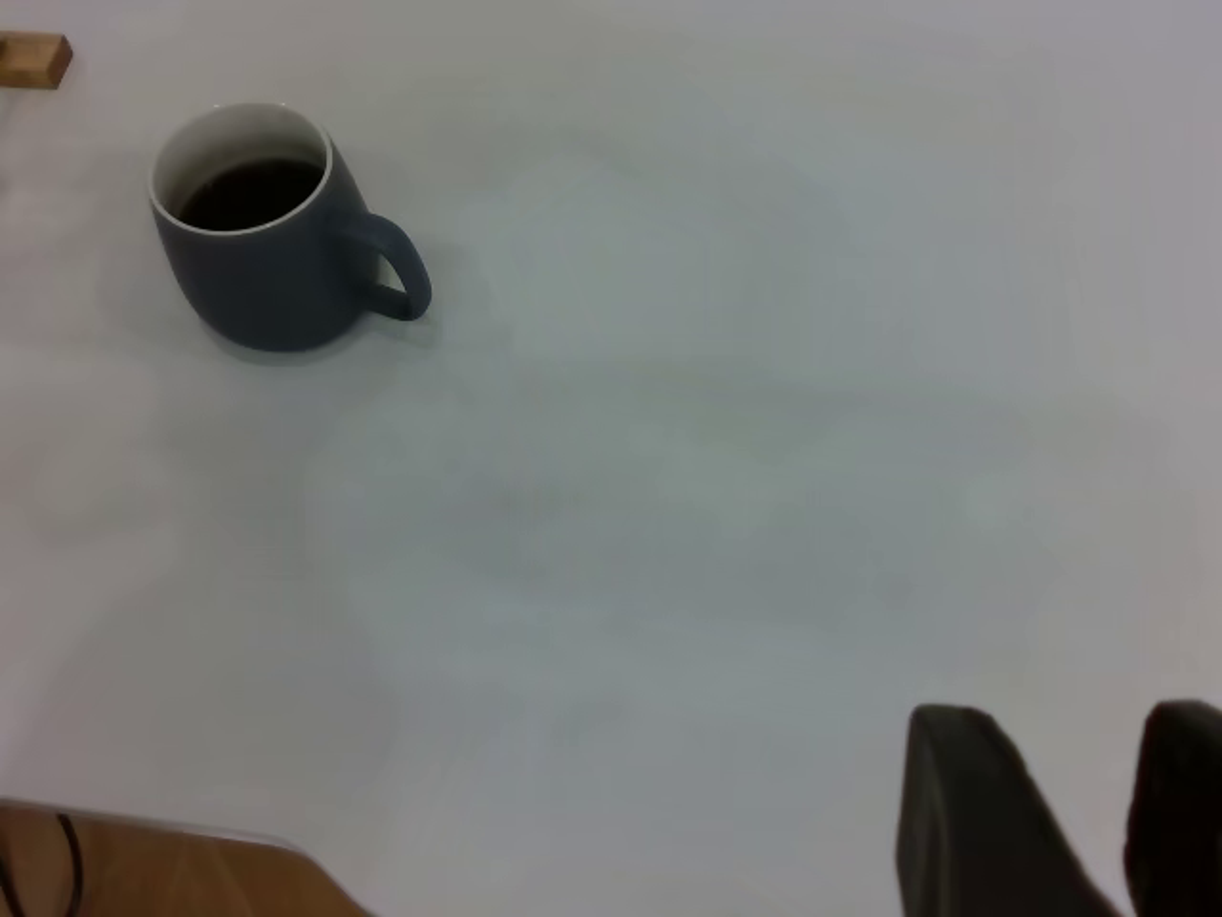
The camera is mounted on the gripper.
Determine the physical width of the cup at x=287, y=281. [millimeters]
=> 97 millimeters
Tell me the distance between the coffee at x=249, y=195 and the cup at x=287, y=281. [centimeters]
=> 6.0 centimeters
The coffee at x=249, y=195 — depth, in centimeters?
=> 56.7 centimeters
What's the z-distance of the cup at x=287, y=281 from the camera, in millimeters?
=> 538 millimeters
